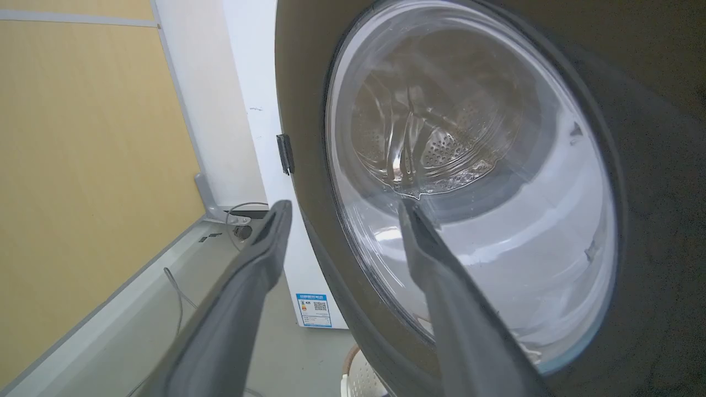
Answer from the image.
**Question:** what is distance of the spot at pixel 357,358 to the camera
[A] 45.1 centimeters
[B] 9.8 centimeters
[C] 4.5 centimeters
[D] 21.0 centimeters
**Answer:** A

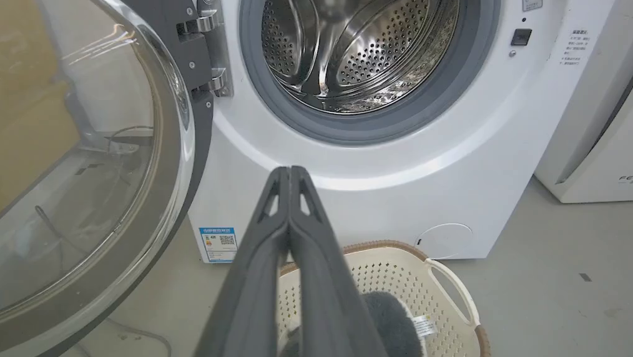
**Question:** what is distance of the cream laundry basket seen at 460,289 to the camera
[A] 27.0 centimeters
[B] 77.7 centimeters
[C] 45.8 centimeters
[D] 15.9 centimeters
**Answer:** C

